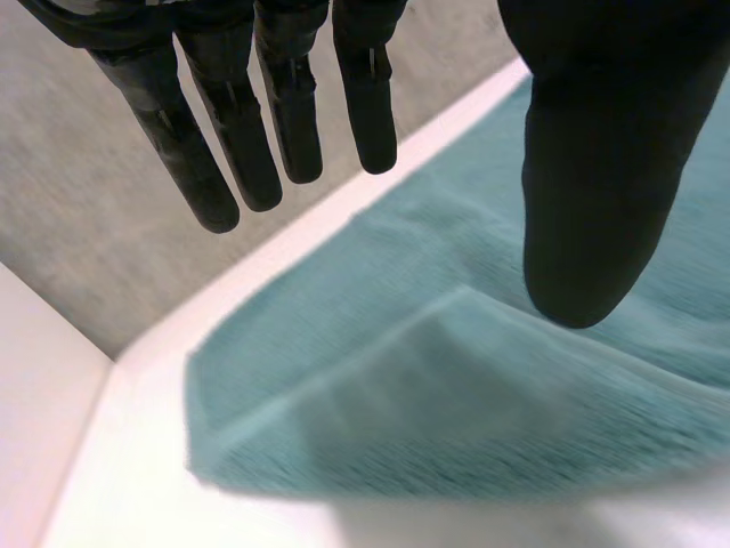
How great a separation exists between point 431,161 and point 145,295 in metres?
0.446

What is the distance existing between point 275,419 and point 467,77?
62.7cm

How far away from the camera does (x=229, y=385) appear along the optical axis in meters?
0.376

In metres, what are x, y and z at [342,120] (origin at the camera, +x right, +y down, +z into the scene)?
(-0.035, -0.236, 0.670)

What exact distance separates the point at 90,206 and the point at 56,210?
41 mm

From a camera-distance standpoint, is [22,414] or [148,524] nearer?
[148,524]

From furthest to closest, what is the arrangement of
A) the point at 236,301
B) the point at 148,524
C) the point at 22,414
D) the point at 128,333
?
the point at 128,333 > the point at 236,301 > the point at 22,414 > the point at 148,524

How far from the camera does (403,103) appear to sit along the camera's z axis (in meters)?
0.694

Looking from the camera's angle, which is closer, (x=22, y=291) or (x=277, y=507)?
(x=277, y=507)

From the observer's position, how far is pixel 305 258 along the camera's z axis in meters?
0.524

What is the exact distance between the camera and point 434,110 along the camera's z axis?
71.1cm

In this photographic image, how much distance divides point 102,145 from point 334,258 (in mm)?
363

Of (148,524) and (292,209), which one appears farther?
(292,209)

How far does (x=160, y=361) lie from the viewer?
0.525 metres

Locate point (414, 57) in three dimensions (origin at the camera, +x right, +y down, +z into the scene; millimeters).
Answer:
(74, -336, 679)

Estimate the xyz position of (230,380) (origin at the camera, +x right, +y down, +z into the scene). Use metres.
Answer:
(-0.115, 0.088, 0.380)

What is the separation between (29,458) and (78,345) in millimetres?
220

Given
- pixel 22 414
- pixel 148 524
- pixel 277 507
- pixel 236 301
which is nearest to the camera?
pixel 277 507

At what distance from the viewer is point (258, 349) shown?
0.397 meters

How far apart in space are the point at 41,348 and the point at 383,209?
43.1cm

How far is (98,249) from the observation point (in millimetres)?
612

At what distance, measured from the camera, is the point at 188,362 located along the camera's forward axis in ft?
1.537

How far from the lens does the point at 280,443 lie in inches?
11.02
